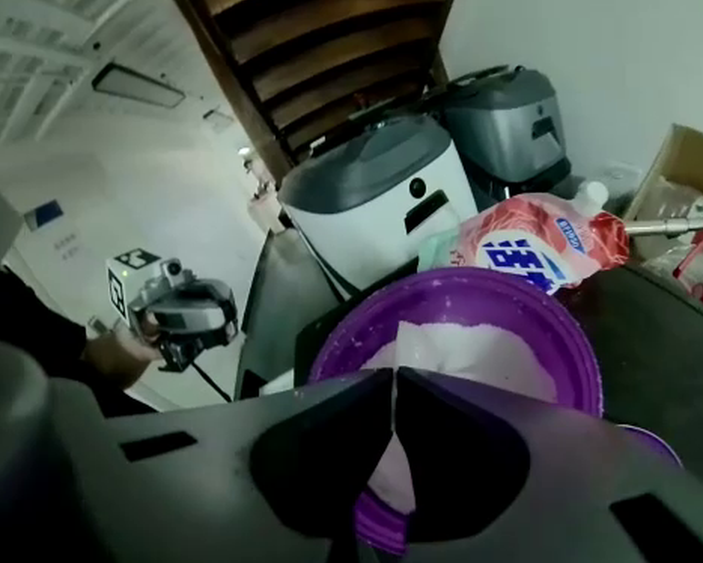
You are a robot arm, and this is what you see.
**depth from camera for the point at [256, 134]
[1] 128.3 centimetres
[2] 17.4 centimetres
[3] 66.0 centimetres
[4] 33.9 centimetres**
1

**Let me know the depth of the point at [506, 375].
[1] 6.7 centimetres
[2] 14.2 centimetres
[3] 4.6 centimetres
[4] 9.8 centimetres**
2

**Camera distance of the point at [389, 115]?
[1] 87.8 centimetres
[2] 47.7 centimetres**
2

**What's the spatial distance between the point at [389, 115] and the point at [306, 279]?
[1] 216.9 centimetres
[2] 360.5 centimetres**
1

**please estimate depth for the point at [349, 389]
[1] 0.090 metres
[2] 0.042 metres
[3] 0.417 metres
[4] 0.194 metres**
1

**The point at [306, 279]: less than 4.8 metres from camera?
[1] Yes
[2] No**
1

